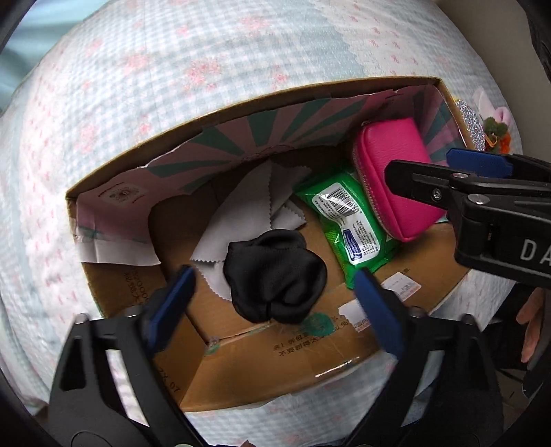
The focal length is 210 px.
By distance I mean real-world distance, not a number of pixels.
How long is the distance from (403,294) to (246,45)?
1.010 ft

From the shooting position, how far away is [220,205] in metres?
0.177

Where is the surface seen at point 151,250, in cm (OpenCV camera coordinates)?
(-10.9, 3.5, 16.0)

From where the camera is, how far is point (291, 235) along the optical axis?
0.553 feet

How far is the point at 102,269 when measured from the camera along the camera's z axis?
0.329ft

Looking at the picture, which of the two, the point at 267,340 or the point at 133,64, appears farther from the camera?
the point at 133,64

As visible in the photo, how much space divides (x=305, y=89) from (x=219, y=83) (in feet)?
0.459

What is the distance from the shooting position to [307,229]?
0.658 ft

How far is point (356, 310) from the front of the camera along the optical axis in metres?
0.145

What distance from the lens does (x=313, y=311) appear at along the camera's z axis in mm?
168

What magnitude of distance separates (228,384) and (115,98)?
0.325 metres

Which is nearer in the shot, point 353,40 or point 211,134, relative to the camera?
point 211,134

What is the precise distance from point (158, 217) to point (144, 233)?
0.022m

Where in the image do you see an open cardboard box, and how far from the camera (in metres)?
[261, 347], 0.148 metres

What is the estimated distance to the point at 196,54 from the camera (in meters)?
0.193

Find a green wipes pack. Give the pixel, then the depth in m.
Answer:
[347,220], 0.171 m

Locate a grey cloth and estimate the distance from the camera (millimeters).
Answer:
(240,206), 177 millimeters

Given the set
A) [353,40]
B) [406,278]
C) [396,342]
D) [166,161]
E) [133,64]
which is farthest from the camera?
[353,40]

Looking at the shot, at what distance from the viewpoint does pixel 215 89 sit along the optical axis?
0.196m

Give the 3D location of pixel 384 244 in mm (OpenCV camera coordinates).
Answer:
(100, 32, 175)
